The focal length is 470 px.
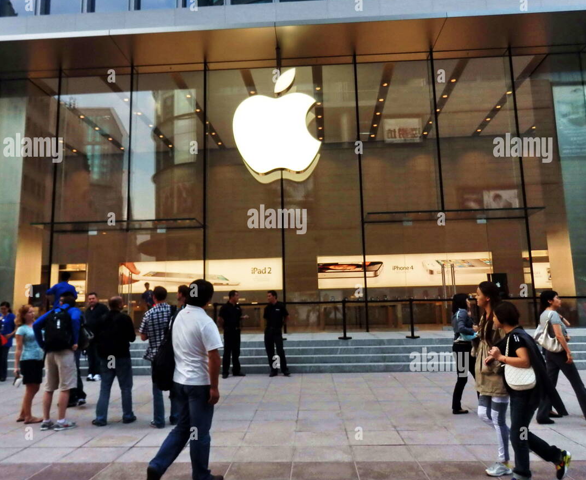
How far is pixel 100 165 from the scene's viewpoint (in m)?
14.9

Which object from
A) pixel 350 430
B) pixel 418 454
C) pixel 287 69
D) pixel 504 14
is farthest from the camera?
pixel 287 69

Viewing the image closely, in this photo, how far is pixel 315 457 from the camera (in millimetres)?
4520

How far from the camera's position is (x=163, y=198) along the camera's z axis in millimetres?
14742

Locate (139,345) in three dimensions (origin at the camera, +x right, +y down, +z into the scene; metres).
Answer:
(-3.72, 2.54, 11.13)

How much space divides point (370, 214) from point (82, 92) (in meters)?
10.4

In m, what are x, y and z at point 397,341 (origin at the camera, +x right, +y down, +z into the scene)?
(2.41, 2.36, 10.86)

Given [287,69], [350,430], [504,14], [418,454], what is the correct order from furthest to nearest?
[287,69] > [504,14] > [350,430] > [418,454]

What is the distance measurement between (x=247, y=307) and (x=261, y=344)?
3.69m

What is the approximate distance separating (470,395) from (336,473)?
13.3 feet

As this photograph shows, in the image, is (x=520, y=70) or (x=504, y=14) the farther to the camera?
(x=520, y=70)

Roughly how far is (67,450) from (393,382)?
5.71 meters

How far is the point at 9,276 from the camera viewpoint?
13984mm

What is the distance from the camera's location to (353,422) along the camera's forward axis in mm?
5854

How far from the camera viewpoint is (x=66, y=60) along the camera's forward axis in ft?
46.8

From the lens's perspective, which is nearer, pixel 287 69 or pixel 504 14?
pixel 504 14

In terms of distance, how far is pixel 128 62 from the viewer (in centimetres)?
1462

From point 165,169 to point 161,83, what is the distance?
2.90 metres

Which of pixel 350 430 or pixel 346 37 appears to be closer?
pixel 350 430

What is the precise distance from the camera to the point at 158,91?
1527 cm

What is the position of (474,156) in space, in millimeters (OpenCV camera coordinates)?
(5839, -2694, 15299)

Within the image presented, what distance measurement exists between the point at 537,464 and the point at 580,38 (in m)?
14.2

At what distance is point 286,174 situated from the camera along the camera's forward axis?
15.3m
